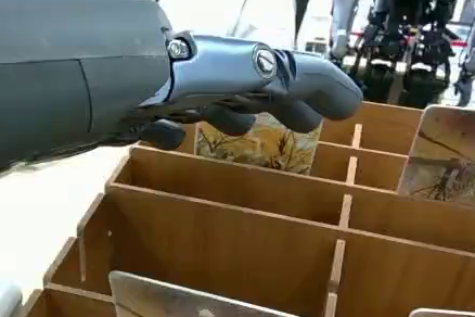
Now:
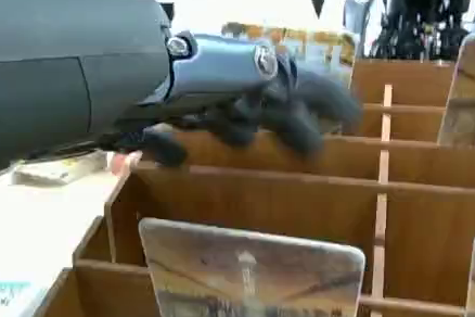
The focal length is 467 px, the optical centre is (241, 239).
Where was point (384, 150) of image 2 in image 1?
[347, 194]
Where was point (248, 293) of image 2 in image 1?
out of view
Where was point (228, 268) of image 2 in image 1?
out of view
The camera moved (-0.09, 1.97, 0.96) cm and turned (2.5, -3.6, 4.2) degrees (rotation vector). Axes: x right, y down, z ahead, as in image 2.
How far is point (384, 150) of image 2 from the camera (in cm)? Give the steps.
Same point in image 1: (347, 194)
Lens distortion: small
With the camera's turn undone = (347, 194) rotated by (-2.5, 3.6, -4.2) degrees = (375, 205)
Parallax in y = 205 - 150 = 55 px
Pixels from centre = 205 - 239 = -34 px
Depth = (focal length * move down - pixels from centre * move ahead) / parallax = (467 * 1.97 - (-34) * 0.96) / 55 = (919.99 - (-32.64)) / 55 = 952.63 / 55 = 17.3 cm
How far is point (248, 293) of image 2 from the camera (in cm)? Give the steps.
Same point in image 1: out of view, so can't triangulate
Depth ~ 11.3 cm
